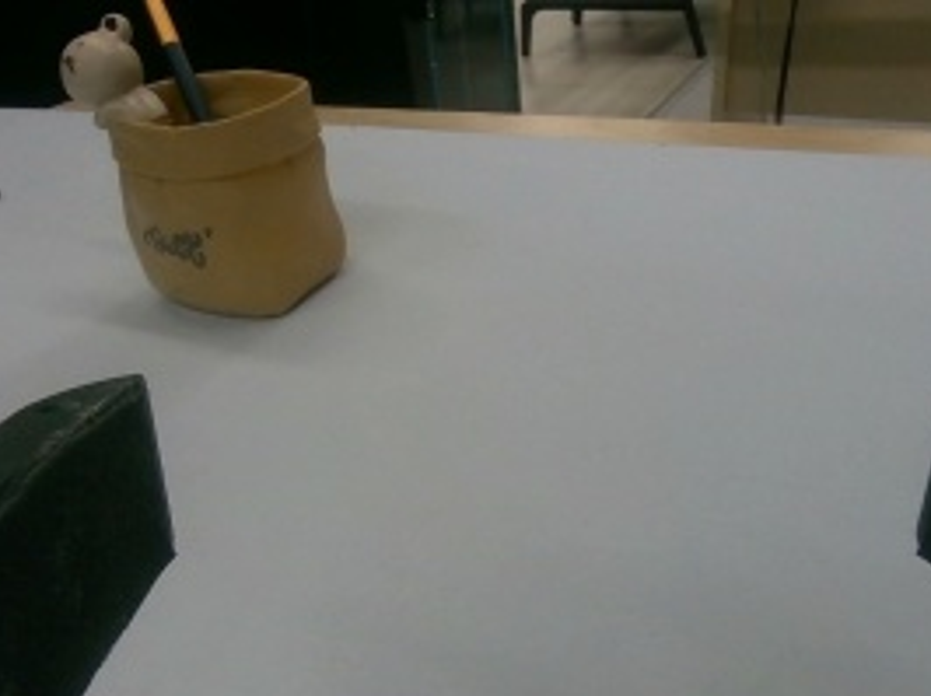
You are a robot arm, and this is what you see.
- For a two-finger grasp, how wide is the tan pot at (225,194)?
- 0.078m
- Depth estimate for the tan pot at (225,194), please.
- 0.270m
